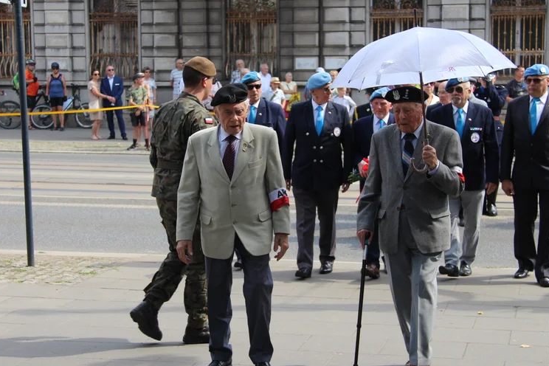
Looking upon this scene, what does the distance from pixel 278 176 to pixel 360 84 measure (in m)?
0.76

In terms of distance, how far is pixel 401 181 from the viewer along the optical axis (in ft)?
19.1

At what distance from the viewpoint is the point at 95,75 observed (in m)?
25.0

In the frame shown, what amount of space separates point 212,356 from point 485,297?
2913mm

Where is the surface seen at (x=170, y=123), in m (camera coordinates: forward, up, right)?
(6.55, 0.41, -0.71)

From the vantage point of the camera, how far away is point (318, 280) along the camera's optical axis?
8.68 metres

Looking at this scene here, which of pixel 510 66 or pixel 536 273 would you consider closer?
pixel 510 66

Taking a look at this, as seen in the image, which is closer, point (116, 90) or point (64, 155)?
point (64, 155)

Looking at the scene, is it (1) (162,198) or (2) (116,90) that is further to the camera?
(2) (116,90)

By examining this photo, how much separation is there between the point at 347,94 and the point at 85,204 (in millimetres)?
9391

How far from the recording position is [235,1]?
94.9ft

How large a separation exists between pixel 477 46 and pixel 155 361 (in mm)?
2805

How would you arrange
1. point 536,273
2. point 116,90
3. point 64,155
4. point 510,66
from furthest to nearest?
point 116,90 → point 64,155 → point 536,273 → point 510,66

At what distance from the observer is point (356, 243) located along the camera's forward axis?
1077 centimetres

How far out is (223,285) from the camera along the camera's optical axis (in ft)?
19.3

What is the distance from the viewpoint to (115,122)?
97.1ft

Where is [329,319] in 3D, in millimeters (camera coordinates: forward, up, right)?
(7162, -1018, 411)

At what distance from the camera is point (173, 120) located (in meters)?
6.52

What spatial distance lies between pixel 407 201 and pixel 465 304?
2.16 meters

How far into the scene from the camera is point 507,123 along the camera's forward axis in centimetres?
873

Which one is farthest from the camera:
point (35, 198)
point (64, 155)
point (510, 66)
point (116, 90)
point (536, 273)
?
point (116, 90)

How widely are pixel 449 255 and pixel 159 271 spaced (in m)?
3.25

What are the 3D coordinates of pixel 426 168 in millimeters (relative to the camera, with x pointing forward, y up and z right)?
(5644, 85, 893)
